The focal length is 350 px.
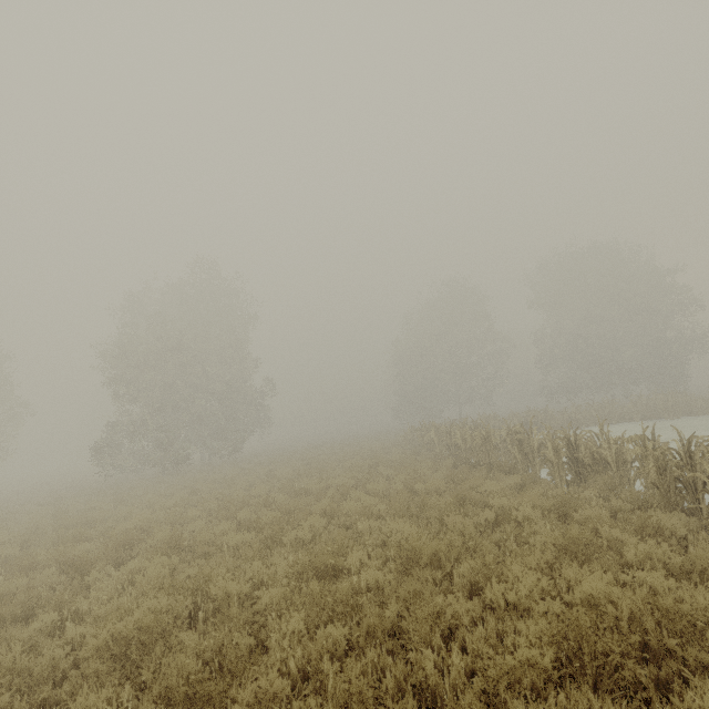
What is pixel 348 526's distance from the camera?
8883 mm

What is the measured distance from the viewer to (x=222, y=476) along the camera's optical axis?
20.2m

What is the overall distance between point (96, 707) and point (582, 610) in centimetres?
504

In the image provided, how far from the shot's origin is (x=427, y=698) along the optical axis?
3.51m

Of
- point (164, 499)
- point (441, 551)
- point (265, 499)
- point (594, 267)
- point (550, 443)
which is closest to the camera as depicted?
point (441, 551)

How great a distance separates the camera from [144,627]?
4.43 m

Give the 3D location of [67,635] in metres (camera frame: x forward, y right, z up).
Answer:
(5.13, -4.16, -4.07)

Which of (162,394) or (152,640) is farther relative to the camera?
(162,394)

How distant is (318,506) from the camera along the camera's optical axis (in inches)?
379

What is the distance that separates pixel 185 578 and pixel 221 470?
62.7 ft

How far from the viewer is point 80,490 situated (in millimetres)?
23531

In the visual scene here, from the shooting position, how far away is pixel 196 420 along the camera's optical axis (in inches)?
1103

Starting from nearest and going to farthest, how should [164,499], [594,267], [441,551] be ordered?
[441,551] → [164,499] → [594,267]

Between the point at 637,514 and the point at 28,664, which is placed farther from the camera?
the point at 637,514

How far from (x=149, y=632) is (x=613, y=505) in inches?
336

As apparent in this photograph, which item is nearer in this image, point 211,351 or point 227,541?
point 227,541

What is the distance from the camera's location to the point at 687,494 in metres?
7.33

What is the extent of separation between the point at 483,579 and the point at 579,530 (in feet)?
7.72

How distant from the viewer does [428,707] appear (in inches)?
138
